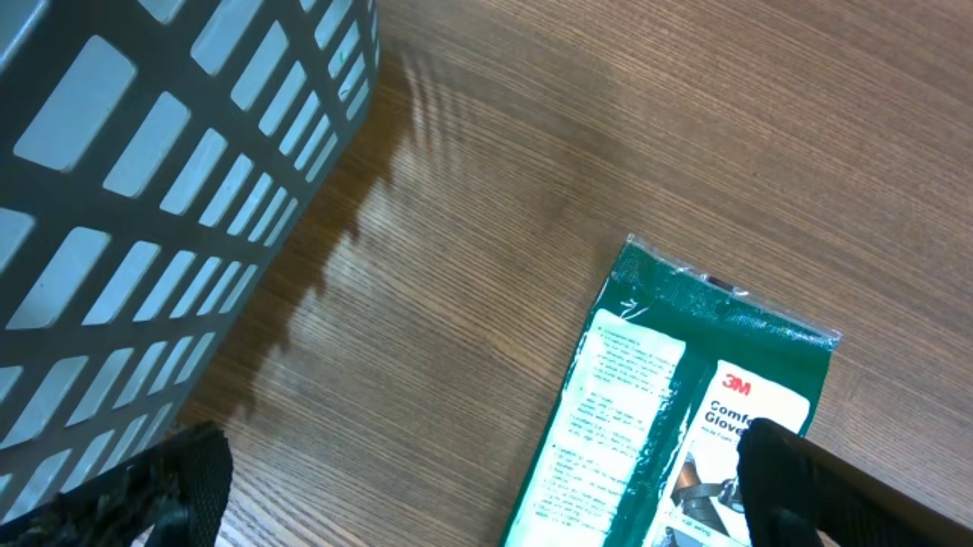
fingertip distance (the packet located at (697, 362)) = 0.208 m
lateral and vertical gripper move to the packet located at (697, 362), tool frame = 0.114 m to the right, 0.089 m down
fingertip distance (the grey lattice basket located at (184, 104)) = 0.110 m
